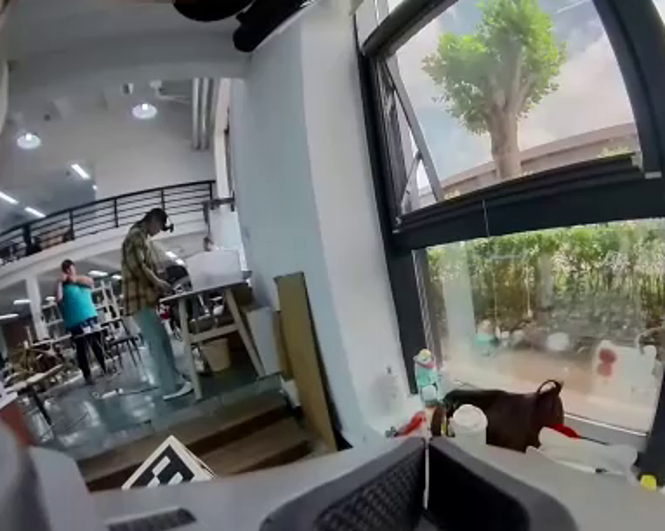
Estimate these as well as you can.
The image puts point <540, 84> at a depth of forty-seven centimetres.
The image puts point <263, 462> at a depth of one hundred twenty-five centimetres.
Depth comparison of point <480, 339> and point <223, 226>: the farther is point <223, 226>.
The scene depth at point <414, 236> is ninety centimetres.
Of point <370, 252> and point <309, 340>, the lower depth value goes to point <370, 252>.
